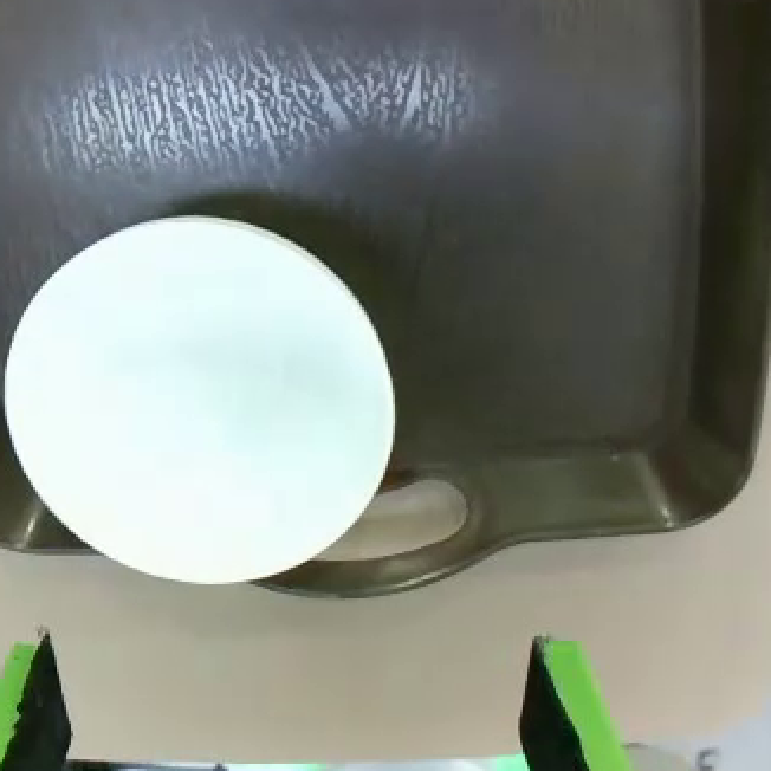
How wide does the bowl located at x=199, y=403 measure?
11.2 centimetres

